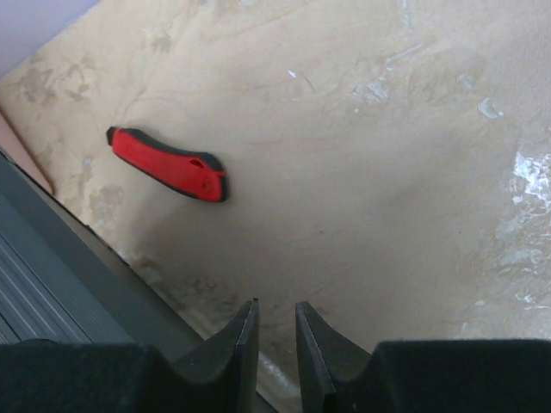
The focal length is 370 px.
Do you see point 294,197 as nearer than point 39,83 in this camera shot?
Yes

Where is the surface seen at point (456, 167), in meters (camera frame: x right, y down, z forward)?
(0.117, -0.025, 0.238)

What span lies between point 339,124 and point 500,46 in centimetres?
10.8

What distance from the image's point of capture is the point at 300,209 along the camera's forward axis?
295 millimetres

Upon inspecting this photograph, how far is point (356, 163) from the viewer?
26.9 centimetres

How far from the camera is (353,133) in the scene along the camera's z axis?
267 mm

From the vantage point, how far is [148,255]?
384mm

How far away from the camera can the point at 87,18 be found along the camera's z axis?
0.38m

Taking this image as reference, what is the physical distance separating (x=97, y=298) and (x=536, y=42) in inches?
10.38

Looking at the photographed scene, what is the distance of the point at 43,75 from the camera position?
426 millimetres

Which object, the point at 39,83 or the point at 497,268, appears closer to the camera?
the point at 497,268

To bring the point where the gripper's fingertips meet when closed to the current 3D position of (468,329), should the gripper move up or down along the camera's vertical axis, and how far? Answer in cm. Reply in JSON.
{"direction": "down", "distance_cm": 4.5}

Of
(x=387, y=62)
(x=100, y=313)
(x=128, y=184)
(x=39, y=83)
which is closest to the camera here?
(x=100, y=313)

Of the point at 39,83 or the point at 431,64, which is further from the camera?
the point at 39,83

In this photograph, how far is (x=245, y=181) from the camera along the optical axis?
1.036ft

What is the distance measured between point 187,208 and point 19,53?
0.931 ft

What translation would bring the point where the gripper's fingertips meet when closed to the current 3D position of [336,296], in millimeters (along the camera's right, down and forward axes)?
(47, 32, 145)

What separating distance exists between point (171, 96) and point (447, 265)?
269mm

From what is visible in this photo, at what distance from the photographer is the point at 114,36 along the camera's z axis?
365mm

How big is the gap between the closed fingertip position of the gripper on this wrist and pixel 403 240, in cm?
14.6

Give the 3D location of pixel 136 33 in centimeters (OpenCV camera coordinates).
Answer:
(-13.0, -16.2, 35.2)

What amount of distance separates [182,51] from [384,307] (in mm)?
271

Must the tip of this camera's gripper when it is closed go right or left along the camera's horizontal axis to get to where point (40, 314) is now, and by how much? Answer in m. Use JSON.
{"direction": "left", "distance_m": 0.094}

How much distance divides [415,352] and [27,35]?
19.65 inches

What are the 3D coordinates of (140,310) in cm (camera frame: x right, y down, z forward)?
(-5.6, 4.3, 15.7)

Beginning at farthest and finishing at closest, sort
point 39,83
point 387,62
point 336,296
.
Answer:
point 39,83 → point 336,296 → point 387,62

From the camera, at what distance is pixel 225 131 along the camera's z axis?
1.048ft
